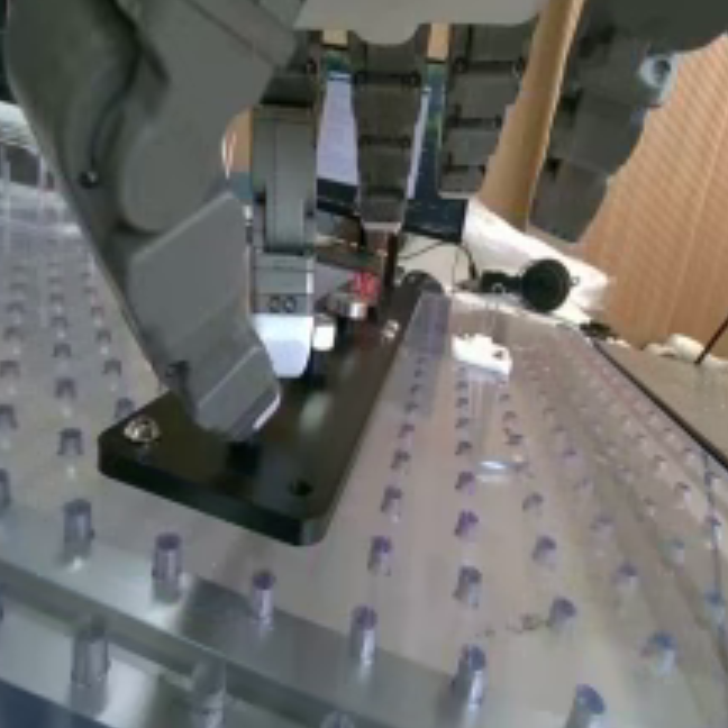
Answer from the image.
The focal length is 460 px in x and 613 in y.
For this image, determine the depth of the point at (487, 510). [inches] around 6.2 inches
At what distance from the camera does the bar at (264, 473) appear (inches)? around 5.3 inches
Report the depth value at the point at (490, 217). [inches] around 45.4 inches
Is the point at (58, 399) at less than 4.3 inches from the camera? Yes or no? no
